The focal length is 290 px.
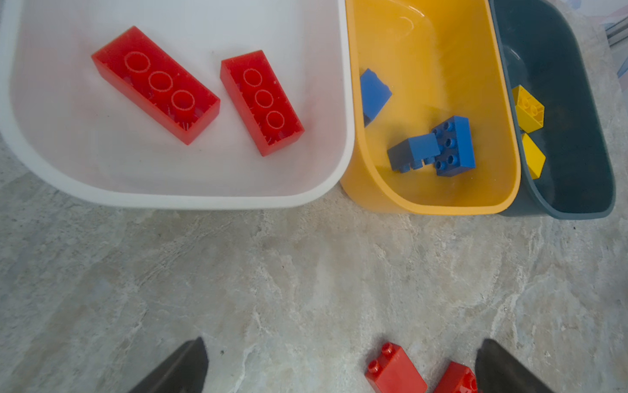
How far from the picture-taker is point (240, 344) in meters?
0.197

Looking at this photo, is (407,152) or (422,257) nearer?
(407,152)

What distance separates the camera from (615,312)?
0.356 m

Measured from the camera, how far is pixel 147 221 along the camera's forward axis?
0.193m

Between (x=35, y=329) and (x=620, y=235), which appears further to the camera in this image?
(x=620, y=235)

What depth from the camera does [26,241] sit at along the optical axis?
17.2 cm

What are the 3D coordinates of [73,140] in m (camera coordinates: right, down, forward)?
(-0.132, -0.030, 0.174)

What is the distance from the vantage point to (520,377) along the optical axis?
0.230 feet

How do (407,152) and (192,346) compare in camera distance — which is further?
(407,152)

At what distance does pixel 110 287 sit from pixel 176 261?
0.115ft

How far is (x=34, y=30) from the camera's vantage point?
5.57 inches

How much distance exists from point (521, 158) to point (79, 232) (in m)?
0.326

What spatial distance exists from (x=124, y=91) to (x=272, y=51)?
110 mm

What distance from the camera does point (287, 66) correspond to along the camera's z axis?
244 mm

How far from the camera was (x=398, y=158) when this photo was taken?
254 mm

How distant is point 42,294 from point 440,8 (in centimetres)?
39.4

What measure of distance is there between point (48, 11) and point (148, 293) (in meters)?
0.146

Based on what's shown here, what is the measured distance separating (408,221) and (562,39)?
31.3cm

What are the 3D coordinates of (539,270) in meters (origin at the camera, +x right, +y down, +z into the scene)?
(0.263, 0.081, 0.315)

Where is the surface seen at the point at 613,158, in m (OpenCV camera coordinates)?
(0.500, -0.059, 0.436)

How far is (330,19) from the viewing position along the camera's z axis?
0.679 feet

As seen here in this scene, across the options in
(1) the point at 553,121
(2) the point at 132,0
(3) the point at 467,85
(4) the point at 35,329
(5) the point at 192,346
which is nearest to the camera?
(5) the point at 192,346

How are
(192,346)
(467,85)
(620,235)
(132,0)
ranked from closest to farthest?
(192,346)
(132,0)
(467,85)
(620,235)
